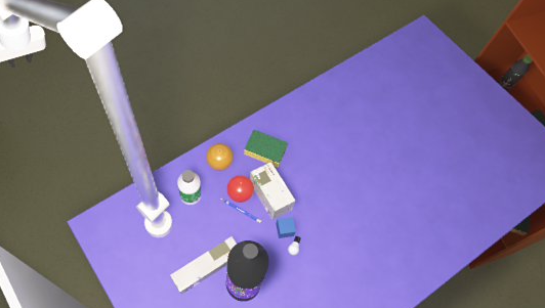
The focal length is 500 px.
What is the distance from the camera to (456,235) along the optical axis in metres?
1.380

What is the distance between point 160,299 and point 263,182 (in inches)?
15.42

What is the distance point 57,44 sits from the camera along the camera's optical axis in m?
2.587

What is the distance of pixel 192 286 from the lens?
122.8 cm

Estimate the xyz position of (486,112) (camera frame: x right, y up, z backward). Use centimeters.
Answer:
(64.6, 12.8, -156.6)

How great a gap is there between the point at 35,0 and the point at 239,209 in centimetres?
78.0

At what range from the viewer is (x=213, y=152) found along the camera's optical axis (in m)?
1.341

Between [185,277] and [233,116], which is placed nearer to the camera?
[185,277]

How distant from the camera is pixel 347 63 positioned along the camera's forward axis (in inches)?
62.93

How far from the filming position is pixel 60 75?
2.506 m

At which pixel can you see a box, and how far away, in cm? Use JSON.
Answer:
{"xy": [203, 266], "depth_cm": 123.0}

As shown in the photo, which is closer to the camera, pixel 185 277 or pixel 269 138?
pixel 185 277

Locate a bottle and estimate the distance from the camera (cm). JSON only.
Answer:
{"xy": [190, 187], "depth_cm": 125.2}

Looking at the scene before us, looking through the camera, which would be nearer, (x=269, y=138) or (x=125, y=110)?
(x=125, y=110)

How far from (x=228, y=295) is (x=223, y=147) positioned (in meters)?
0.384

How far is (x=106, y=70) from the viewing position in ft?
2.153

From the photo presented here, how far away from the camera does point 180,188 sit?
1259mm

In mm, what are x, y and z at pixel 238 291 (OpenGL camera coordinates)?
(-79, -313, -1143)

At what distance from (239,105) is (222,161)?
3.993 ft

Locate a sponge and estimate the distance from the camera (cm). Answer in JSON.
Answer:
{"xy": [265, 147], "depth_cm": 139.9}
